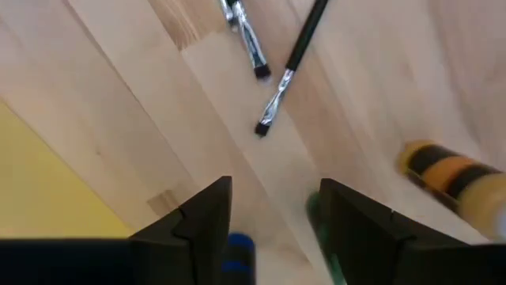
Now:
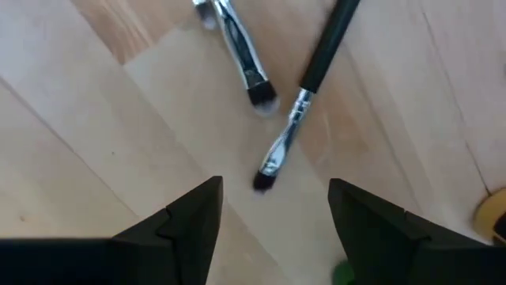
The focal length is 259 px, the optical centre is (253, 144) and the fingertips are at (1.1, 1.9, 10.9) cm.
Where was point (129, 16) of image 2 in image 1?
[187, 22]
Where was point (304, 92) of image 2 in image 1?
[288, 70]
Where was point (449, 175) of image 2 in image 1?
[380, 131]
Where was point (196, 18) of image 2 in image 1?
[227, 25]
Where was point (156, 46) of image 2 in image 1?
[202, 41]
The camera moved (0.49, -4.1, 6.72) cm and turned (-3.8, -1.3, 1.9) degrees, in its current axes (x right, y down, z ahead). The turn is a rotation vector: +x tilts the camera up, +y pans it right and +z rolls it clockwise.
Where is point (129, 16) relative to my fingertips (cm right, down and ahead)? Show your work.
Match in image 1: (187, 22)
Lens distortion: small
Without the rotation = (187, 22) rotated by (3.8, 1.3, -1.9) degrees = (187, 3)
Parallax in x = 187 - 129 = 58 px
Pixels from centre = 187 - 253 = -66 px
Depth = (focal length × move right - pixels from centre × move ahead) / parallax = (259 × 0.49 - (-66) × 6.72) / 58 = (126.91 - (-443.52)) / 58 = 570.43 / 58 = 9.8 cm
Right of the camera = (x - centre x) × depth / focal length = (129 - 253) × 9.8 / 259 = -4.7 cm
Down from the camera = (y - centre y) × depth / focal length = (16 - 144) × 9.8 / 259 = -4.8 cm
From the fingertips = (right, down, depth) - fingertips = (-4.7, -4.8, 9.8) - (1.1, 1.9, 10.9) = (-5.8, -6.7, -1.1) cm
If I closed now, would that point be between the fingertips? no
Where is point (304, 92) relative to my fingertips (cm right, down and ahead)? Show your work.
Match in image 1: (288, 70)
Lens distortion: small
Without the rotation = (288, 70) rotated by (3.8, 1.3, -1.9) degrees = (292, 49)
Parallax in y = 49 - 92 = -43 px
Pixels from centre = 49 - 144 = -95 px
Depth = (focal length × move down - pixels from centre × move ahead) / parallax = (259 × (-4.1) - (-95) × 6.72) / (-43) = (-1061.9 - (-638.4)) / (-43) = -423.5 / (-43) = 9.8 cm
Right of the camera = (x - centre x) × depth / focal length = (304 - 253) × 9.8 / 259 = 1.9 cm
Down from the camera = (y - centre y) × depth / focal length = (92 - 144) × 9.8 / 259 = -2.0 cm
From the fingertips = (right, down, depth) - fingertips = (1.9, -2.0, 9.8) - (1.1, 1.9, 10.9) = (0.8, -3.9, -1.1) cm
If I closed now, would that point be between the fingertips? no
